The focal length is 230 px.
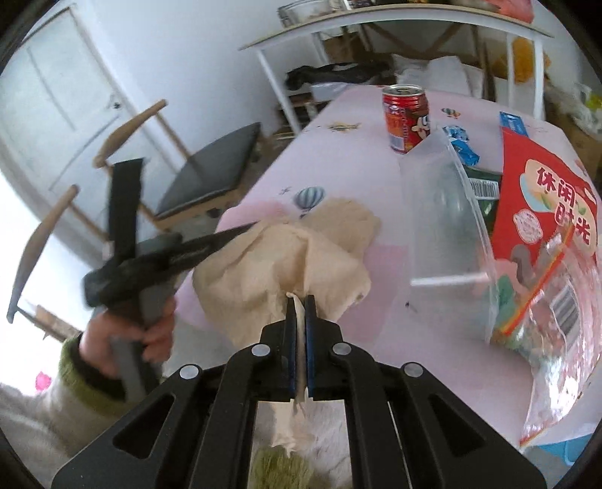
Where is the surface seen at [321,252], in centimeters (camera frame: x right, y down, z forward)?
(1.4, 0.3, 14.2)

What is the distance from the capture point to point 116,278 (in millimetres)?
129

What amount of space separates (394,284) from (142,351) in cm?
23.1

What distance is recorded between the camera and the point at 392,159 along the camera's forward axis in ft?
0.940

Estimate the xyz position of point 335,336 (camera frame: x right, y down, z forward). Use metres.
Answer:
(0.015, 0.035, 0.087)

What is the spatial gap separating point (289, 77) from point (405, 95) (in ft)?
3.234

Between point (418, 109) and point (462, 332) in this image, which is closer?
point (462, 332)

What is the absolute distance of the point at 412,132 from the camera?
0.819 ft

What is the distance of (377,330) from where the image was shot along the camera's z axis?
169 millimetres

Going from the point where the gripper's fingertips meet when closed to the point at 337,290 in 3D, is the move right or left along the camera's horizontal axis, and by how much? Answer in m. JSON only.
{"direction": "right", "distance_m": 0.022}

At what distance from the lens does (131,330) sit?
0.151 metres

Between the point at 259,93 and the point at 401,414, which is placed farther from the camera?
the point at 259,93

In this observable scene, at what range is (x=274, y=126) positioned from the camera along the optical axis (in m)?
1.628

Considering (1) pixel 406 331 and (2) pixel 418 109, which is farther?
(2) pixel 418 109

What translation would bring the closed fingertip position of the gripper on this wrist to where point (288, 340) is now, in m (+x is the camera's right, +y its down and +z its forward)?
(-0.005, -0.001, -0.045)

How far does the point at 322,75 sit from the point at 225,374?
3.793ft

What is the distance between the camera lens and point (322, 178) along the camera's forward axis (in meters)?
0.309

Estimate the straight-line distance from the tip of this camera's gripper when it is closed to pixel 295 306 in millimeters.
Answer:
23

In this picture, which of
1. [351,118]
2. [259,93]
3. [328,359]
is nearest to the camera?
[328,359]

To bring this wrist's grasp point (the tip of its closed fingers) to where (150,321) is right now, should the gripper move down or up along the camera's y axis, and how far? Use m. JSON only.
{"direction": "down", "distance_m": 0.027}

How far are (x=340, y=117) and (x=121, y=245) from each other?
1.485 feet

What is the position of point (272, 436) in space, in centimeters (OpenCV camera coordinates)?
(-2.3, 16.9, 15.7)

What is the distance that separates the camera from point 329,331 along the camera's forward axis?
0.089 metres

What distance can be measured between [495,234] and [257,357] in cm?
17.0

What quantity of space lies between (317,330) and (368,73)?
109.5cm

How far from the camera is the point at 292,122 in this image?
1063 millimetres

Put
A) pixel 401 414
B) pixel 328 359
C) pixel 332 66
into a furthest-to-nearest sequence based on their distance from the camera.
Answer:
1. pixel 332 66
2. pixel 328 359
3. pixel 401 414
